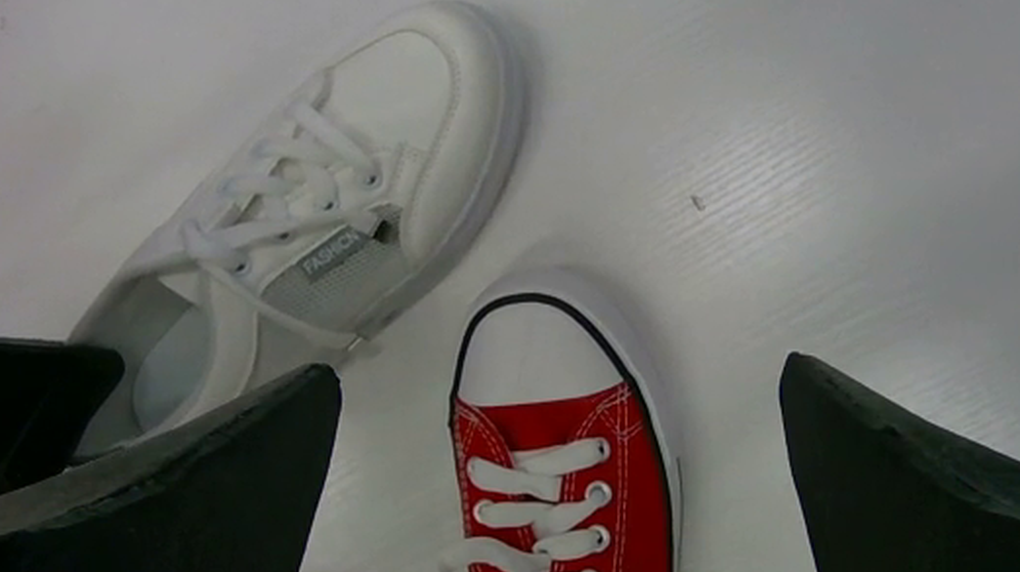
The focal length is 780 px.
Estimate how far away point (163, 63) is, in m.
0.374
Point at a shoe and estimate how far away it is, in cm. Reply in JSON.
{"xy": [561, 424], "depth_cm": 29.2}
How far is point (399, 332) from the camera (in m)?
0.349
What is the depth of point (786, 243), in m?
0.322
